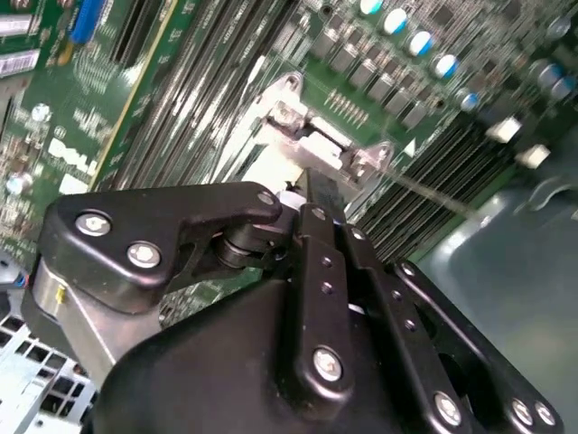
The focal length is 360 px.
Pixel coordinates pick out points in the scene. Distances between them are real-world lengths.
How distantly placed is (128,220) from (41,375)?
245 mm

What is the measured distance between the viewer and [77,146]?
183mm

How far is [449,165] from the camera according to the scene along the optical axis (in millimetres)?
176

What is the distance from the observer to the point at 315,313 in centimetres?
7.3

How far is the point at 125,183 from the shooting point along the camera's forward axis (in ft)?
0.62

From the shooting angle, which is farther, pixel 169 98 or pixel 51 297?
pixel 169 98

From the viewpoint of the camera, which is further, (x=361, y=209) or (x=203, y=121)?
(x=361, y=209)

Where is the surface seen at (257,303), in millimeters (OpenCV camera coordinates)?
(-6, 19, 78)

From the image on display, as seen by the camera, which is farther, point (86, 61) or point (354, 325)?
point (86, 61)

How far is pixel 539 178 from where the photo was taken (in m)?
0.17

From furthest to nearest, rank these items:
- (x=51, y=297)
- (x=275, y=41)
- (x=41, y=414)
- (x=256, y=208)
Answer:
1. (x=41, y=414)
2. (x=275, y=41)
3. (x=256, y=208)
4. (x=51, y=297)

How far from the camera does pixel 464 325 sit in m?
0.10

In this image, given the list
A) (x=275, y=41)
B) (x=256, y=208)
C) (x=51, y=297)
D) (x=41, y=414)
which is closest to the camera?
(x=51, y=297)

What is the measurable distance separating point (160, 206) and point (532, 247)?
6.20 inches

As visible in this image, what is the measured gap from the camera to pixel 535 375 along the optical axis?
13.0 centimetres

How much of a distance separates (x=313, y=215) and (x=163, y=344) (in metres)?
0.07

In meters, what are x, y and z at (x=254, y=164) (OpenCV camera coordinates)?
(-0.016, -0.025, 0.176)

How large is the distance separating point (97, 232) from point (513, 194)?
18.9 cm

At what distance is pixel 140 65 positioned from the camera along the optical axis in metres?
0.16

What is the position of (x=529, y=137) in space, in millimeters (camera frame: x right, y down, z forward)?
(106, -34, 155)

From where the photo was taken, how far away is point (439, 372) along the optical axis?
0.07m

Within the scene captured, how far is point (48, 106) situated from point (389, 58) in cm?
16.3

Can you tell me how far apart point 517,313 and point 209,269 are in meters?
0.13
